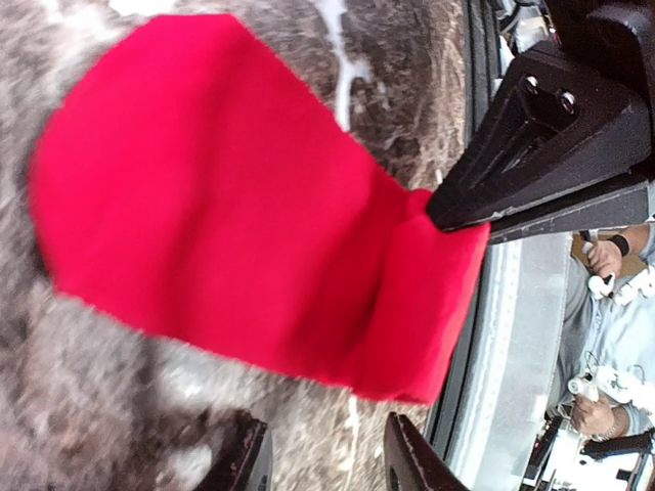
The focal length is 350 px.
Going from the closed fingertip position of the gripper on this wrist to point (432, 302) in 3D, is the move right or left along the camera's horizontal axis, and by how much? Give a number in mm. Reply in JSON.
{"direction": "right", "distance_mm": 30}

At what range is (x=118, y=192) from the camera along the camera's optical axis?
0.208 ft

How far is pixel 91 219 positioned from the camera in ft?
0.20

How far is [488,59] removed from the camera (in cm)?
22.8

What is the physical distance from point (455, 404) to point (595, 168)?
0.551 ft

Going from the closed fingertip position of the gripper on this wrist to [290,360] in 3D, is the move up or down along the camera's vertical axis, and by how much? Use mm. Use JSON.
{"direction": "up", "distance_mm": 19}

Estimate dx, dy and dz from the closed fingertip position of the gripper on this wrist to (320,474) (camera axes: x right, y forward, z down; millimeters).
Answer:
(-1, 24, 35)

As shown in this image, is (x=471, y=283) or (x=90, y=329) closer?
(x=90, y=329)

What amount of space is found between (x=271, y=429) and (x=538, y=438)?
0.82 m

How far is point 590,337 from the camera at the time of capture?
0.69 meters

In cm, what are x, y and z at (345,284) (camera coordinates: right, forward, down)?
(0.8, 10.9, 1.2)

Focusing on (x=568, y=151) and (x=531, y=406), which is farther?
(x=531, y=406)

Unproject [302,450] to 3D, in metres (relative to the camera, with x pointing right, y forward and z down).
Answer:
(-0.006, 0.108, 0.070)

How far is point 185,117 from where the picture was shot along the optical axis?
72 millimetres

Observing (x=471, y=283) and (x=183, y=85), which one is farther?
(x=471, y=283)

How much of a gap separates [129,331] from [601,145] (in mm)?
129

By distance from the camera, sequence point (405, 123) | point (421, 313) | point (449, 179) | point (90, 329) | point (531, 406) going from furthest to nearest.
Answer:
1. point (531, 406)
2. point (405, 123)
3. point (449, 179)
4. point (421, 313)
5. point (90, 329)

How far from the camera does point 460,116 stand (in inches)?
7.22

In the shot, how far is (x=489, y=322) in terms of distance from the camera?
21.4 centimetres

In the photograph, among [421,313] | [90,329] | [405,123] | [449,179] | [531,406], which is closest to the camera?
[90,329]

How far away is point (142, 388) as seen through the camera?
0.07 meters

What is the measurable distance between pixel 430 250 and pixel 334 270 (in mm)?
31

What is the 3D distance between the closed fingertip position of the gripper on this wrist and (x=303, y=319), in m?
0.03

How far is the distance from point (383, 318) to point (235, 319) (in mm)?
42

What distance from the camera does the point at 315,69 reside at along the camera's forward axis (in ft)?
0.35

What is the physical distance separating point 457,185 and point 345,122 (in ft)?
0.15

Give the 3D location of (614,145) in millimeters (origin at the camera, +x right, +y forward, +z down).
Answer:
(82, 70, -28)
